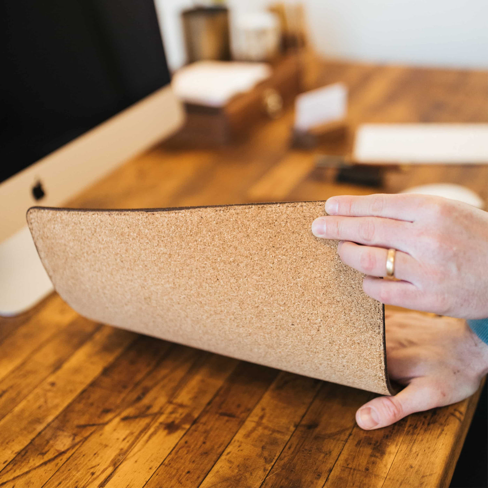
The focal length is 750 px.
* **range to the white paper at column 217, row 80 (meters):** 1.149
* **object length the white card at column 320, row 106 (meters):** 0.084
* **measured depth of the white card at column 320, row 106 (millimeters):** 1081
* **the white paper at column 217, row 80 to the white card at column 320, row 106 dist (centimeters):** 17.4
